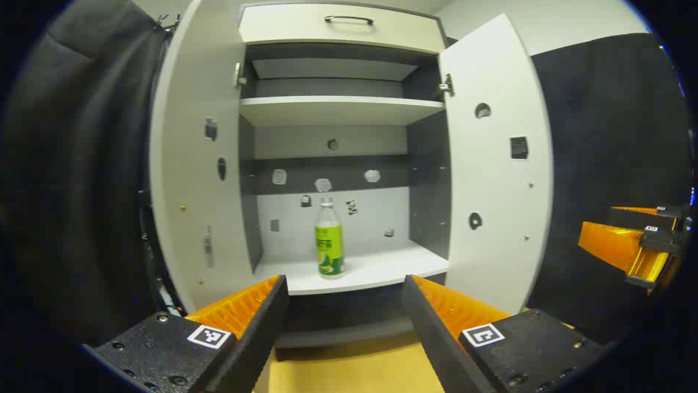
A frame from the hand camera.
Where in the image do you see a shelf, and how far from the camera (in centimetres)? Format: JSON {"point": [384, 270], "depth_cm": 54.4}
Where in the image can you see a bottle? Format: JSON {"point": [329, 238]}
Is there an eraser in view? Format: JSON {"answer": false}
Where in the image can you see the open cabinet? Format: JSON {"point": [338, 128]}
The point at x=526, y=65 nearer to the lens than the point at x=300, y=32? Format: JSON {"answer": true}
